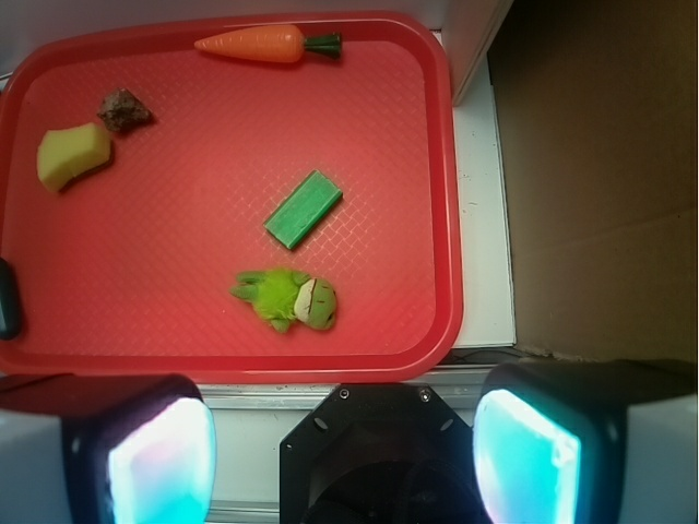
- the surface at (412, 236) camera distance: 28.7cm.
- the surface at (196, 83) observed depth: 30.0cm.
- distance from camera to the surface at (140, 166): 29.5cm.
